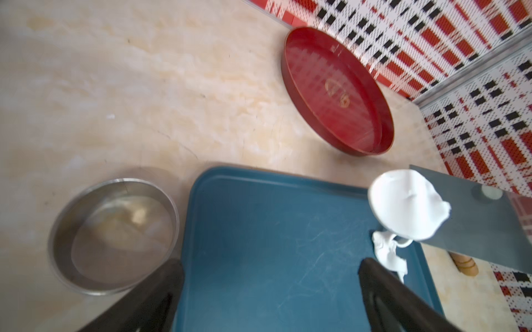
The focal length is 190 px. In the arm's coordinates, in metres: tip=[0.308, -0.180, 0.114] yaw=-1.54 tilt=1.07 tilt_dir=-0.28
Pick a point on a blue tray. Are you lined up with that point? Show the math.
Blue tray: at (278, 243)
Going straight down, the gripper lands at: (218, 272)
Offset right in the image ~ 0.062 m
Offset up in the image ~ 0.026 m
Image right, in the arm's axes = (cos(yaw), sin(yaw)) = (cos(-1.54), sin(-1.54)) = (0.031, -1.000)
Image up, in the arm's axes = (-sin(yaw), cos(yaw)) = (1.000, 0.031)
Move = offset right * image right + offset up * image up = 0.062 * (0.031, -1.000) + 0.026 * (1.000, 0.031) = (0.028, -0.061) m
Target = tip + move = (0.308, -0.180) + (0.028, -0.061) = (0.336, -0.241) m
Distance to move = sqrt(0.028**2 + (-0.061)**2) = 0.067 m
Lined up (within 0.02 m)? 0.067 >= 0.02, so no
